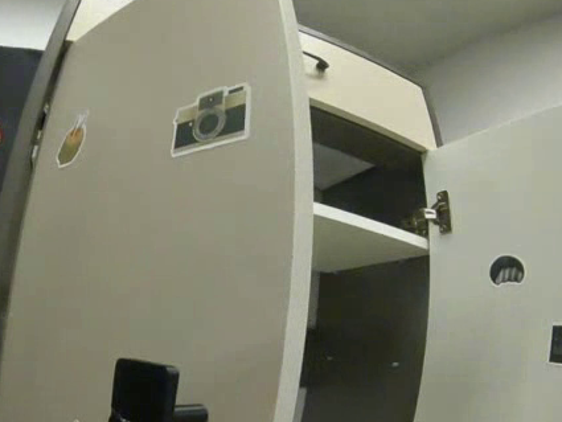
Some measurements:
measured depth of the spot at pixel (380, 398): 55.3 centimeters
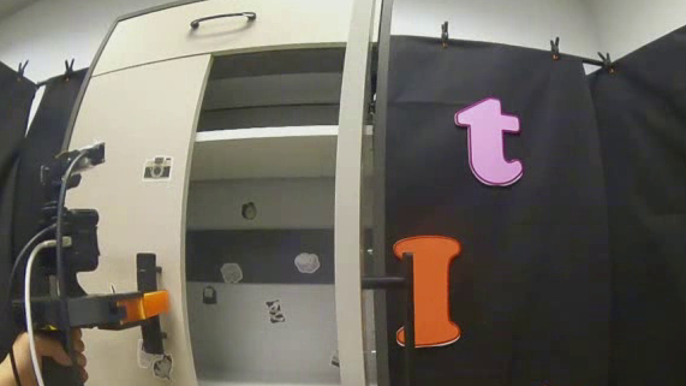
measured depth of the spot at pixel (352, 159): 22.3 centimeters
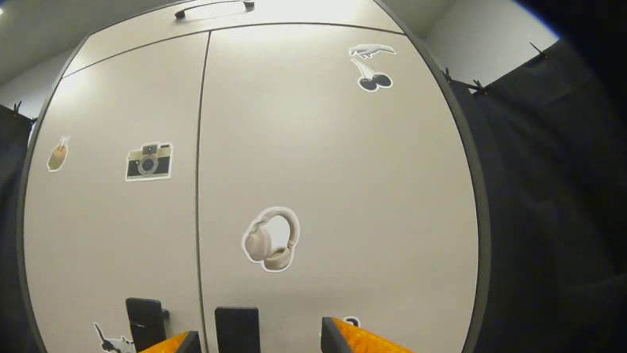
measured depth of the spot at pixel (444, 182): 21.5 centimeters
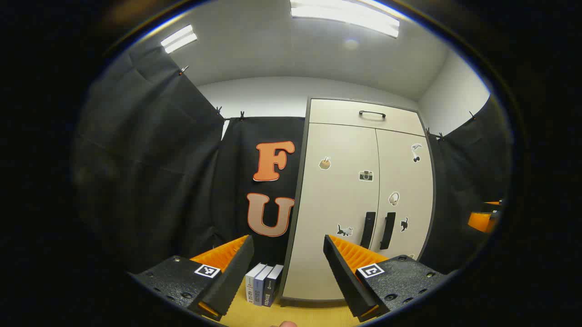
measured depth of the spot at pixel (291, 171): 98.8 centimeters
